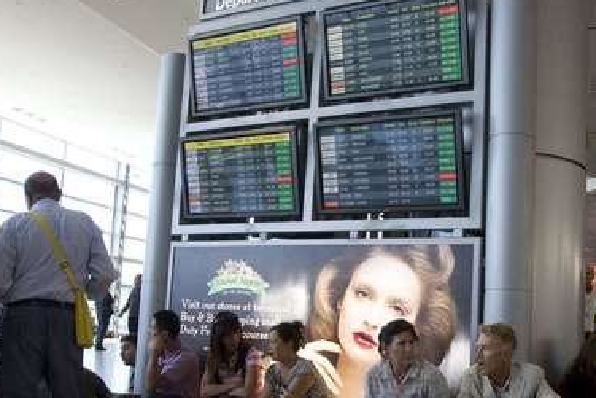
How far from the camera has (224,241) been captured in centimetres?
553

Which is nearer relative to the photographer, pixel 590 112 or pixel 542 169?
pixel 542 169

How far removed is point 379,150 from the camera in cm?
495

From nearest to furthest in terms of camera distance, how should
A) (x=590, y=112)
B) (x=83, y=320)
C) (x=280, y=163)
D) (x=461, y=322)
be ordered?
(x=83, y=320) < (x=461, y=322) < (x=280, y=163) < (x=590, y=112)

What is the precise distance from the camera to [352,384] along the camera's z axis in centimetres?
476

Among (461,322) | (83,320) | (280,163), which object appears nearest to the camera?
(83,320)

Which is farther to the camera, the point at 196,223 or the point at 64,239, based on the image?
the point at 196,223

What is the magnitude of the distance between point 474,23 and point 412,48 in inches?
16.1

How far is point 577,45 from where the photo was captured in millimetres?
5083

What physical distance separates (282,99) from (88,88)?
10537 mm

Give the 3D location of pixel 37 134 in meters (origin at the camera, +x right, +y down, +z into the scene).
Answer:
(-6.91, -1.69, 20.20)

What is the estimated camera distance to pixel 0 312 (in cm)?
377

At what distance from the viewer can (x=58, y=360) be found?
367 centimetres

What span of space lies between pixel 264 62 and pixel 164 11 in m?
5.14

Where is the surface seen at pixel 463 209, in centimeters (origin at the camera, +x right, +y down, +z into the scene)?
(101, 6, 461)

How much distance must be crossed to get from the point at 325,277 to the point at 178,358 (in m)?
1.13

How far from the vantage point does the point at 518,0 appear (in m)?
4.58

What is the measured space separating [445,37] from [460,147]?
721 millimetres

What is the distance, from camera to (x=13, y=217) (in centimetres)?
379

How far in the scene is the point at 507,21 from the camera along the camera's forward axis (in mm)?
4568

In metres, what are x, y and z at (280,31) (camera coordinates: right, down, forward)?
(-0.12, -1.18, 5.45)

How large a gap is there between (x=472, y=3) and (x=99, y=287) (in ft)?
9.38

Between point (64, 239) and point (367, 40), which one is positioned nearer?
point (64, 239)
